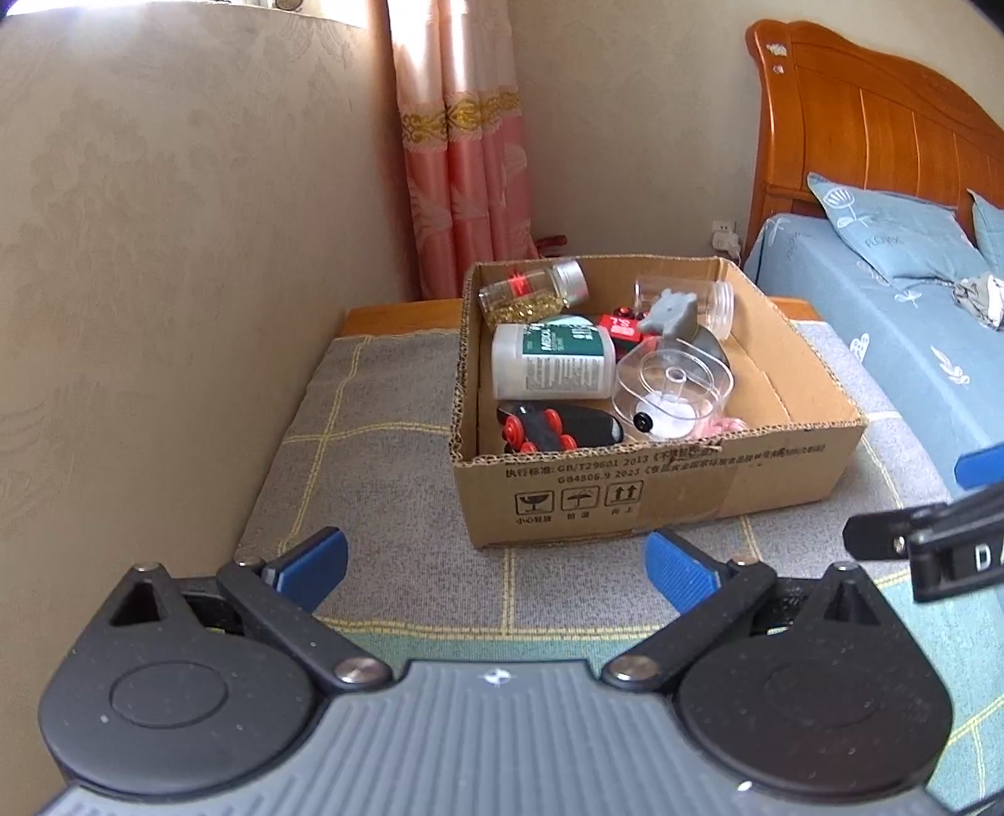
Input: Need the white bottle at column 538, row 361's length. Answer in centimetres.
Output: Maybe 8.3 cm.
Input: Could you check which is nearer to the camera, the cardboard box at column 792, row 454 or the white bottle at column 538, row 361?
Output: The cardboard box, it seems.
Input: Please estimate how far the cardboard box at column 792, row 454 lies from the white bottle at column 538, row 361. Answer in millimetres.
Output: Roughly 173 mm.
